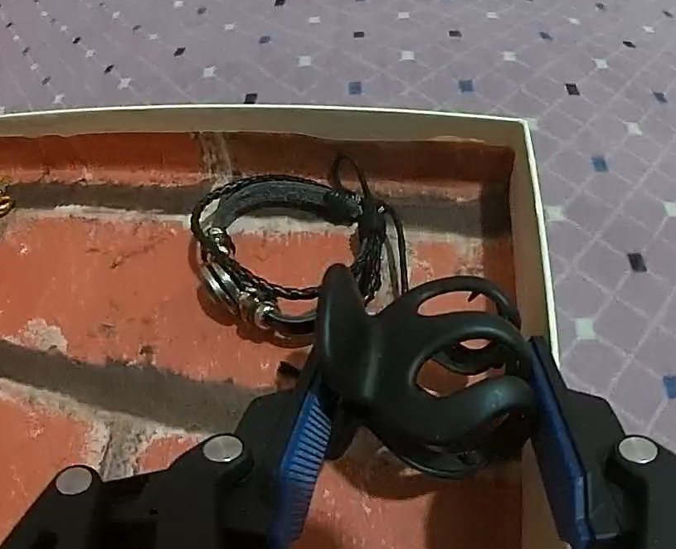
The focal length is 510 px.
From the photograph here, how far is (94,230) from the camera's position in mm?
201

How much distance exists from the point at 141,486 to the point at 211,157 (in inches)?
5.95

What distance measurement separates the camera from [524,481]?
126 mm

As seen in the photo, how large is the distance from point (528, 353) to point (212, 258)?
0.10 m

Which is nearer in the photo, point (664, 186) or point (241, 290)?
point (241, 290)

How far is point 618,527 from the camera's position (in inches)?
2.37

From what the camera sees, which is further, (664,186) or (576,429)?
(664,186)

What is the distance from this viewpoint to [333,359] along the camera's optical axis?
0.10m

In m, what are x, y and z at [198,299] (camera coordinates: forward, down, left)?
(0.177, 0.009, 0.049)

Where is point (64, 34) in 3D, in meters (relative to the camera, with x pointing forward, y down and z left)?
(0.328, -0.177, 0.222)

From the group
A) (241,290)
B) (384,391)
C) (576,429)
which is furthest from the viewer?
(241,290)

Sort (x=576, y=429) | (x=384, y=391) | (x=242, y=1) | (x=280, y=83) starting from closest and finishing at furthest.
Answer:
(x=576, y=429) → (x=384, y=391) → (x=280, y=83) → (x=242, y=1)

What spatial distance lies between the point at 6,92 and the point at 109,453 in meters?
0.28

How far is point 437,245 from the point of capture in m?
0.18

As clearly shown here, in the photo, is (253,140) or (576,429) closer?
(576,429)

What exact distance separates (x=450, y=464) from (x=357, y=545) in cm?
4.2

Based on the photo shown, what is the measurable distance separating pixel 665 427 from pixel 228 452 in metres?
0.13

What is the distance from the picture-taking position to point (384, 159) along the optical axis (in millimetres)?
189

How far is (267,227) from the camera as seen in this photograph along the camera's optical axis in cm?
19.1

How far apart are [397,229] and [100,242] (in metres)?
0.12

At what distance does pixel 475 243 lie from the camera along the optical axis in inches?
6.99

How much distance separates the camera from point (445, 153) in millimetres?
182

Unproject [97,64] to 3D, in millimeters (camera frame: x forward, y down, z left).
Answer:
(288, -130, 162)
